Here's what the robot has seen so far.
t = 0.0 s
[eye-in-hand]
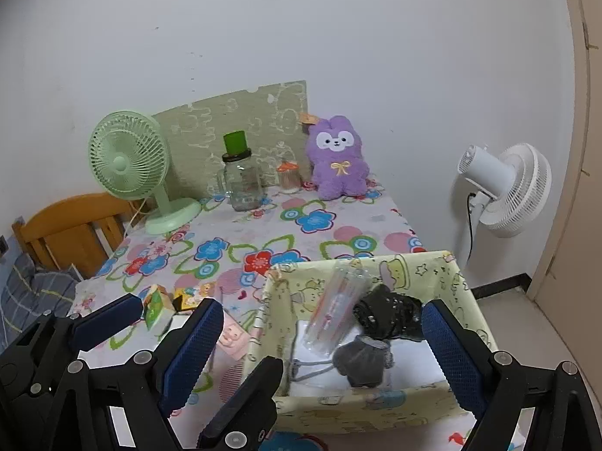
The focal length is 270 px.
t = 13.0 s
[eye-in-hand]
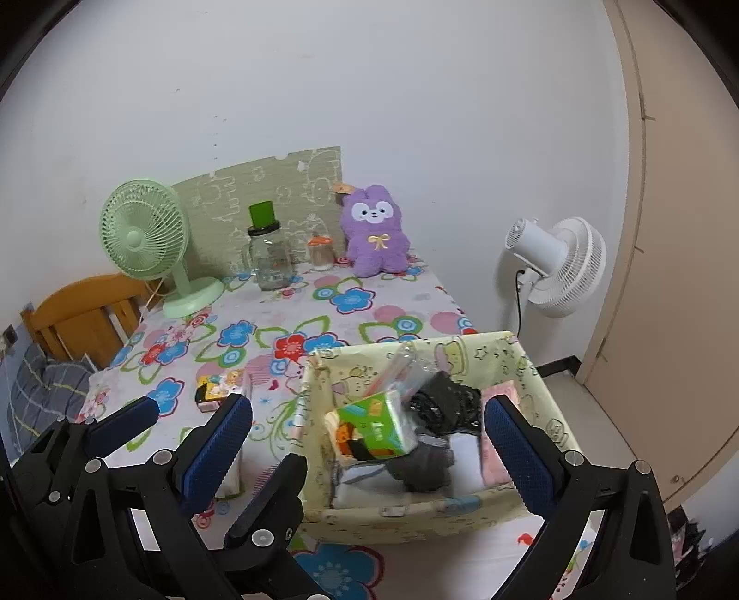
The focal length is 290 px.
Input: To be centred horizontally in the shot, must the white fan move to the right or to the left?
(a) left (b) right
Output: a
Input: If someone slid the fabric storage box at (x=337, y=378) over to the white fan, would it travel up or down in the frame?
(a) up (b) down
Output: a
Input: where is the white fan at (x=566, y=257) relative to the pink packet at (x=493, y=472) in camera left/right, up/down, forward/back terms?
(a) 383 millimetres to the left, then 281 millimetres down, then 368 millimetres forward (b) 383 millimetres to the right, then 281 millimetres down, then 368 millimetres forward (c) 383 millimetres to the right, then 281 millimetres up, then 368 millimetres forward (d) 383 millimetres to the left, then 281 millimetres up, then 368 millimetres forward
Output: c
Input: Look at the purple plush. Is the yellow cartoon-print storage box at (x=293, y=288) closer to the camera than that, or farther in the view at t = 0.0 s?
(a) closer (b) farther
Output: a
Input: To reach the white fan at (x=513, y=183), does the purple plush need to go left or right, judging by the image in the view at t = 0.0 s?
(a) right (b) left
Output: a
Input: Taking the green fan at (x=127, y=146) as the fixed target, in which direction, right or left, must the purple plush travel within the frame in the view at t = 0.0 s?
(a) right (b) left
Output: b
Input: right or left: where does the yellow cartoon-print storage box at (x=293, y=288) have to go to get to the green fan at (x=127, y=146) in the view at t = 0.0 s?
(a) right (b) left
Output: b
